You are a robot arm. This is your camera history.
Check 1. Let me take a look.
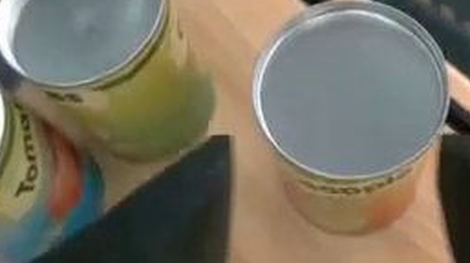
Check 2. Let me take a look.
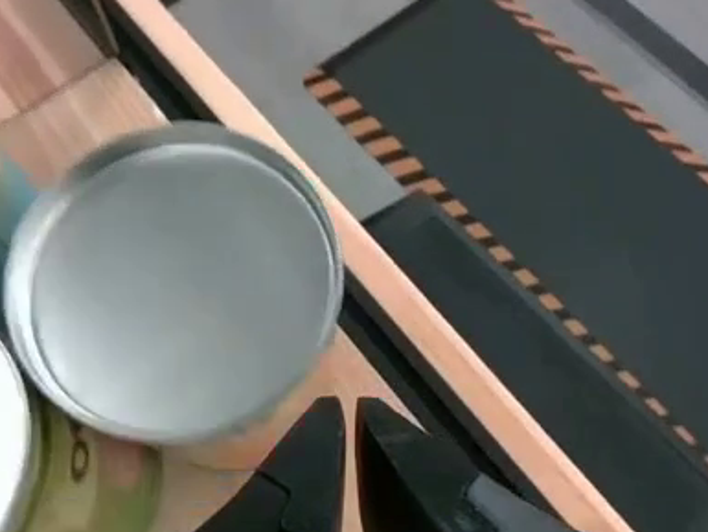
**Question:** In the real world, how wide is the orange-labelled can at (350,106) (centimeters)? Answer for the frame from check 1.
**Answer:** 6.1 cm, roughly.

